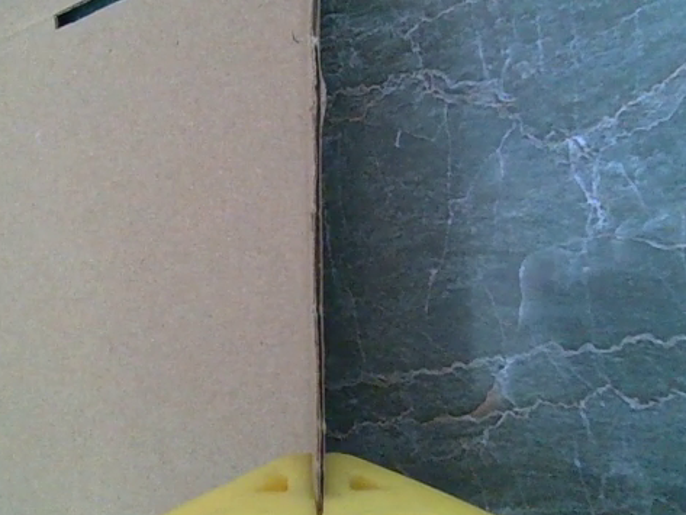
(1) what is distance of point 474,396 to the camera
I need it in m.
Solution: About 0.112 m
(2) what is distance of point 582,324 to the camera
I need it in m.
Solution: About 0.105 m
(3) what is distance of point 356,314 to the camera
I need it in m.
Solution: About 0.124 m
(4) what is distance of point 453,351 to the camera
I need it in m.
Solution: About 0.114 m
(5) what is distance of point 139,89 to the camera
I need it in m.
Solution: About 0.152 m
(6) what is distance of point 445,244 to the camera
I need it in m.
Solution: About 0.117 m
